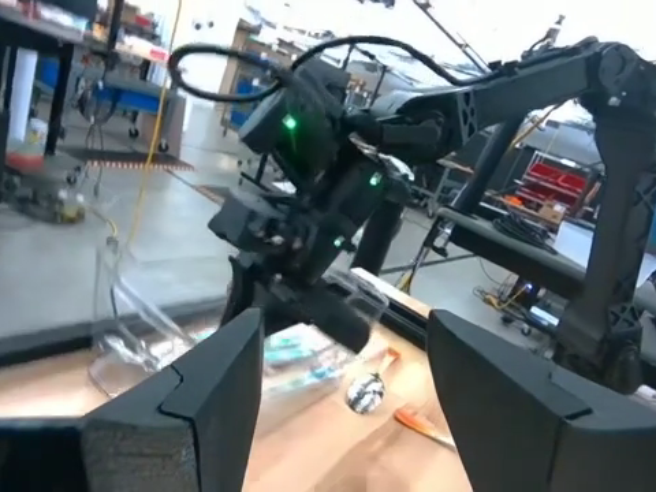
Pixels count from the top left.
The camera sees the point at (66, 388) at a depth of 333mm.
Along the optical axis, the point at (592, 293) lies beyond the point at (586, 78) by 116mm.
Looking through the camera, the point at (22, 264) is about 1999mm away.
